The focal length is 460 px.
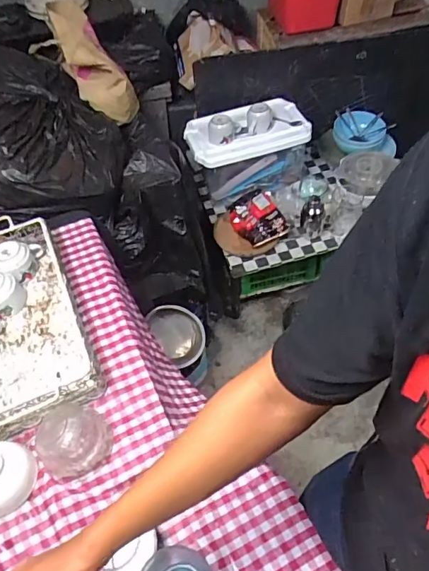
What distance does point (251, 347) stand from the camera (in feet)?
5.79

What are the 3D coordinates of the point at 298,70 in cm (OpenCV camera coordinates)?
(29.5, -75.4, 160.7)

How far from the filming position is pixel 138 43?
151.9 centimetres

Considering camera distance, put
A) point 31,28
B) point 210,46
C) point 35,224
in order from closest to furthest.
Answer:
point 35,224, point 31,28, point 210,46

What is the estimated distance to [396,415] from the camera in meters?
0.37

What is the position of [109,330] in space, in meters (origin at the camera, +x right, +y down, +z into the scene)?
(-0.199, 0.085, 0.882)

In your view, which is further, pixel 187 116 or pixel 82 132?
pixel 187 116

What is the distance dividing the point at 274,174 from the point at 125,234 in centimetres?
64.2

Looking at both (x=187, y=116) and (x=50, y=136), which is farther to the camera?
(x=187, y=116)

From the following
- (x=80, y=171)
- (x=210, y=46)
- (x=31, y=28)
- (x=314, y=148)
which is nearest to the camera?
(x=80, y=171)

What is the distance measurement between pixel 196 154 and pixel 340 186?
1.560 ft

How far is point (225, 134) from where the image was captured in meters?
1.49

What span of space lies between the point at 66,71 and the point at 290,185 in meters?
0.81

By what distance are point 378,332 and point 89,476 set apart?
1.920 ft

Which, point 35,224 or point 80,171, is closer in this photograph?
point 35,224

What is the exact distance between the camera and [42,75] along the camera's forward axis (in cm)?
119.0

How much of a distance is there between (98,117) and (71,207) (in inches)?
11.87

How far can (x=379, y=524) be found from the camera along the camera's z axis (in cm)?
44.2

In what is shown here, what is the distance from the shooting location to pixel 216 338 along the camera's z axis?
176.9 centimetres

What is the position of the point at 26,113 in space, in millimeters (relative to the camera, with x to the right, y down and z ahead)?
(-451, -413, 1100)

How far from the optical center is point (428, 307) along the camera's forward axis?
269 millimetres

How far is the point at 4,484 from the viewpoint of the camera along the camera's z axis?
69.3 cm

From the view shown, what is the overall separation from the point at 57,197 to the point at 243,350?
0.95m
